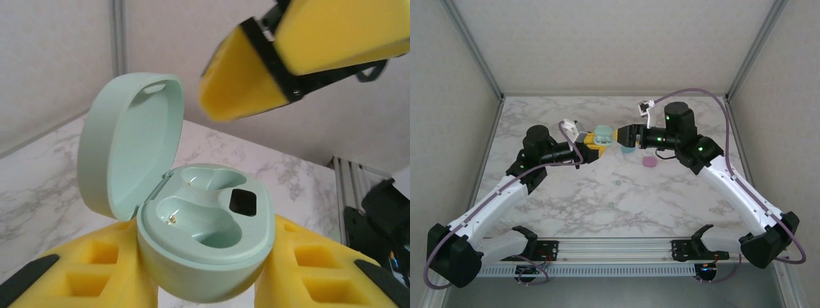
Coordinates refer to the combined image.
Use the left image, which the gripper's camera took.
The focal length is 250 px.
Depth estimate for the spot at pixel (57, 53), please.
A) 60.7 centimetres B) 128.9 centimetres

A) 60.7 centimetres

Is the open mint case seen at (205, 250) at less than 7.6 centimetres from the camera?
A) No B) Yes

B) Yes

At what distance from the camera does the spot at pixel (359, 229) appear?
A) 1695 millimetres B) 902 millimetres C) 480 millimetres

C) 480 millimetres

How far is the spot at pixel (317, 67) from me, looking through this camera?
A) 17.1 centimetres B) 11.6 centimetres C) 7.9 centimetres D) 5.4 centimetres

C) 7.9 centimetres

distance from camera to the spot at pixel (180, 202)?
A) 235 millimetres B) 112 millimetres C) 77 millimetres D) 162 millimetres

C) 77 millimetres

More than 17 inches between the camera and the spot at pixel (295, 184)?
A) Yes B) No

A) Yes

